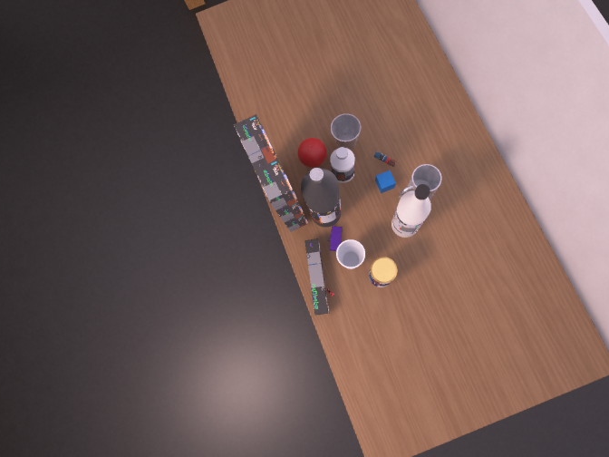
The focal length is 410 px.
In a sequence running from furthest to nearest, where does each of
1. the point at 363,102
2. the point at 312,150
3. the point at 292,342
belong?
the point at 292,342
the point at 363,102
the point at 312,150

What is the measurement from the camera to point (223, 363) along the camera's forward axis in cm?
173.4

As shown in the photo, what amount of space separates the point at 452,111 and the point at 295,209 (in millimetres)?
582

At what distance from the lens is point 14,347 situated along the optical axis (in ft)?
6.087

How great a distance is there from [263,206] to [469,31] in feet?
3.583

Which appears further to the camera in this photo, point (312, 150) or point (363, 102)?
point (363, 102)

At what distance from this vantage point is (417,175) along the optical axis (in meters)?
1.120

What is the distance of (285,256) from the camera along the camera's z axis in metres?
1.805

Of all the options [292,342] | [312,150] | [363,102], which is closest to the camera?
[312,150]

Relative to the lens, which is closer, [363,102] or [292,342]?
[363,102]

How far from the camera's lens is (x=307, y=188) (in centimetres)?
92.0

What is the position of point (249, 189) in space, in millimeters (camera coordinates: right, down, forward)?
(-251, -182, 1894)

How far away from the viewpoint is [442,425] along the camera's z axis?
101.6 centimetres

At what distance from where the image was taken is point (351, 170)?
1.111m

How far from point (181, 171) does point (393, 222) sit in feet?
3.991

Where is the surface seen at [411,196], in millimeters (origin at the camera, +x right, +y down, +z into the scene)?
(241, -72, 908)

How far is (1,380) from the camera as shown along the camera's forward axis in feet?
6.002

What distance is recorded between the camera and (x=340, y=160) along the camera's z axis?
107.2cm

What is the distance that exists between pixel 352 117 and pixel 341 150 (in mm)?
141

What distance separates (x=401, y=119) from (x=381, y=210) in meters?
0.290

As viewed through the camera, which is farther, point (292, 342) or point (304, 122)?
point (292, 342)

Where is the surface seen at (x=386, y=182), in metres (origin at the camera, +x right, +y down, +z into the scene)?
(0.229, -0.128, 1.129)

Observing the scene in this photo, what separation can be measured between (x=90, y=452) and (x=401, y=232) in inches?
62.51
